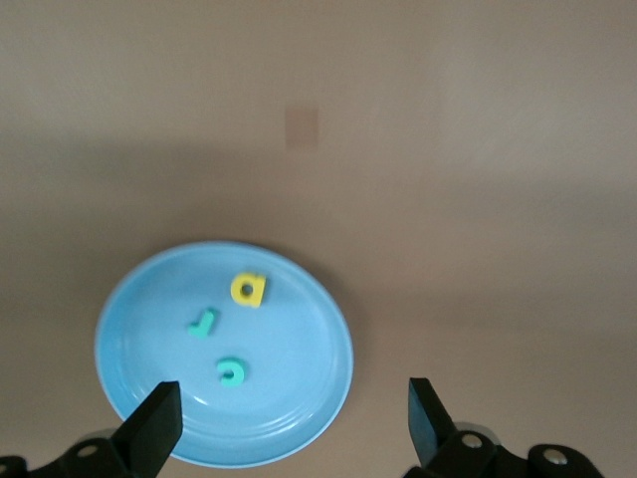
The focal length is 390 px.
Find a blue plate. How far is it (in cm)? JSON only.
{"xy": [310, 378], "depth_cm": 32.5}
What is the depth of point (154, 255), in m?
0.301
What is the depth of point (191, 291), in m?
0.304
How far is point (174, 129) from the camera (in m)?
0.276
